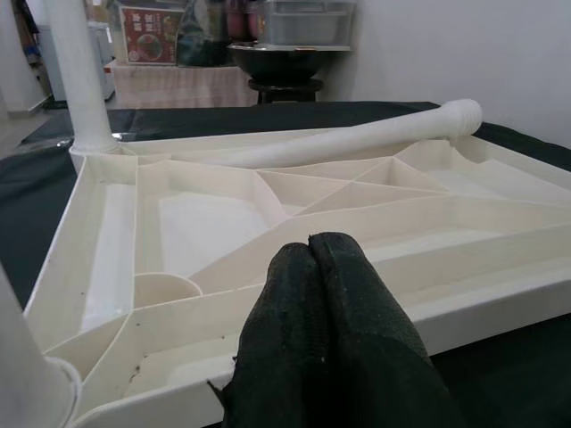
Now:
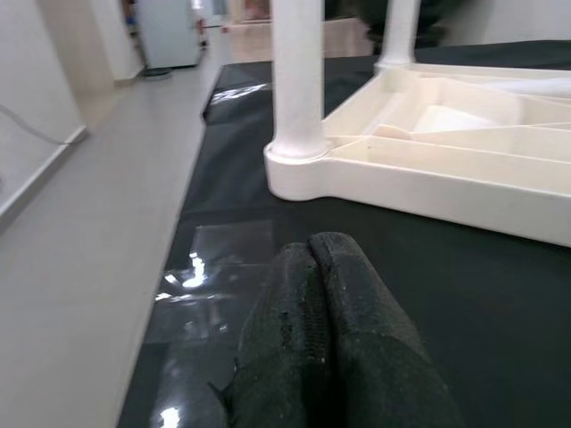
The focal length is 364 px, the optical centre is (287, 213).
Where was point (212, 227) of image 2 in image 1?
out of view
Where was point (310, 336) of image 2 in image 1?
on the gripper
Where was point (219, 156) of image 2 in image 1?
out of view
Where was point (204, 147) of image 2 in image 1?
out of view
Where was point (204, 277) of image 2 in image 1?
out of view
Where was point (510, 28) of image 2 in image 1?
[372, 87]
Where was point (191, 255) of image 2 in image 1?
out of view
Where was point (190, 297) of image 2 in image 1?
out of view
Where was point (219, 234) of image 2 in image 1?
out of view
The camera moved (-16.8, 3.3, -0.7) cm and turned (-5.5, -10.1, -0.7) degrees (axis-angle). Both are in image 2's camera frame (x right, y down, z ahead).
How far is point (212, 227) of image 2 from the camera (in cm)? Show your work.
Match in image 1: out of view, so can't triangulate
Estimated depth: about 27.0 cm
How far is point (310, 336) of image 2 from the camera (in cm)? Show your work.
Match in image 1: it moves with the camera, so can't triangulate
Estimated depth: about 6.1 cm
